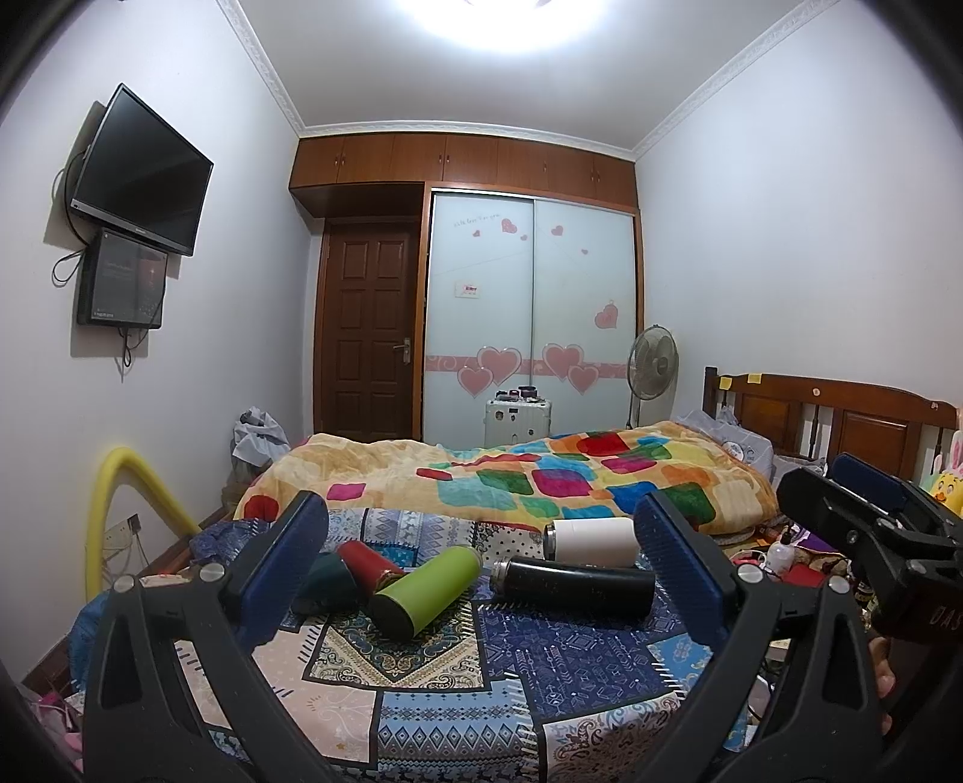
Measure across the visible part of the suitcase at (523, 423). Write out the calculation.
Physical size: about 36.1 cm
Endpoints: (484, 423), (549, 423)
Apparent size = 549 - 484 = 65 px
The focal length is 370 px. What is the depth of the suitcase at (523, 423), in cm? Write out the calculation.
Distance from the camera = focal length * physical size / apparent size = 370 * 36.1 / 65 = 205.5 cm
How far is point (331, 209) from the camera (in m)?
2.562
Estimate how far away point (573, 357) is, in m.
2.424
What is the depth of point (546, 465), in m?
1.083
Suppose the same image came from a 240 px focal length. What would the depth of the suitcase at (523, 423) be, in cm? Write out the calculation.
Distance from the camera = focal length * physical size / apparent size = 240 * 36.1 / 65 = 133.3 cm
